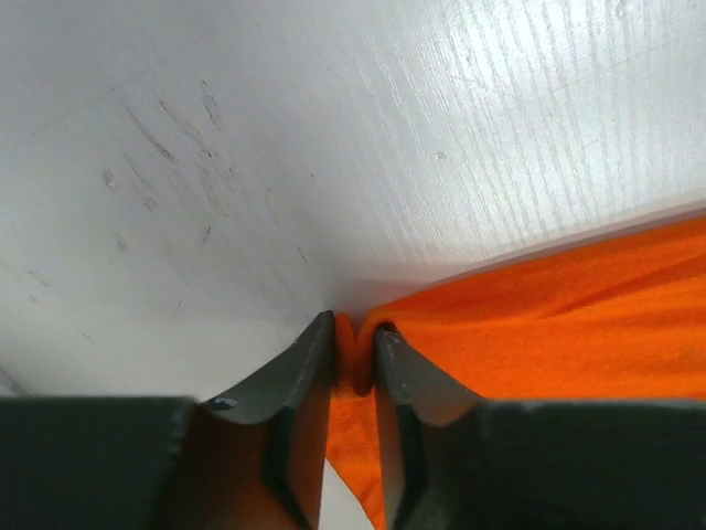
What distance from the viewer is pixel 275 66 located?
0.11 metres

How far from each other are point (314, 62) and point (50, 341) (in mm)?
144

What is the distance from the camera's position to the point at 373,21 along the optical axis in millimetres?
101

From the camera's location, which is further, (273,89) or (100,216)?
(100,216)

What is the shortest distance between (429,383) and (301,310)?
2.86 inches

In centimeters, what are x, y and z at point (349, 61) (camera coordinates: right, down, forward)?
(-0.2, -5.2, 10.6)

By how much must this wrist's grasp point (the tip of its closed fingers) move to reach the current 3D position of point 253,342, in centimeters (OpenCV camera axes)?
(-3.6, 0.9, 1.0)

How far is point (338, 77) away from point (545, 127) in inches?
2.18

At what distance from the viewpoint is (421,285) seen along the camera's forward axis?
142mm

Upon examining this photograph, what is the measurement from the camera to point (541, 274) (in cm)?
13.3

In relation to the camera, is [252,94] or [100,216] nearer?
[252,94]

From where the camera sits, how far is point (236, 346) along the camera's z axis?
0.16 m

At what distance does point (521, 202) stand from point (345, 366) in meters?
0.08

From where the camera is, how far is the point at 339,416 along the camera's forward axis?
6.56 inches

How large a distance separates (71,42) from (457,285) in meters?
0.12

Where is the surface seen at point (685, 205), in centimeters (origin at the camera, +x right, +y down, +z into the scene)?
(9.5, -1.9, 12.3)

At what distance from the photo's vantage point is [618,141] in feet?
0.37

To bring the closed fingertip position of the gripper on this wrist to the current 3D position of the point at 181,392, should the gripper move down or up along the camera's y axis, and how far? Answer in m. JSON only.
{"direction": "down", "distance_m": 0.032}

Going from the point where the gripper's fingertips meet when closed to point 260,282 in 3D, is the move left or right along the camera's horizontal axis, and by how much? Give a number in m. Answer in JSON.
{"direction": "left", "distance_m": 0.030}

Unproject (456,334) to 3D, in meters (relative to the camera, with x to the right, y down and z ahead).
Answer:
(0.034, 0.021, 0.145)

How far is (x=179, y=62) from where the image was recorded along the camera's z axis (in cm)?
10.8

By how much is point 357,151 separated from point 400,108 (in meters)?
0.02

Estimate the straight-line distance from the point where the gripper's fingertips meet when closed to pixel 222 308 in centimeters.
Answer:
4.5

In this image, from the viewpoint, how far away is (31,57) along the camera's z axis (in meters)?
0.11

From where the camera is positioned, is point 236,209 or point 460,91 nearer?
point 460,91
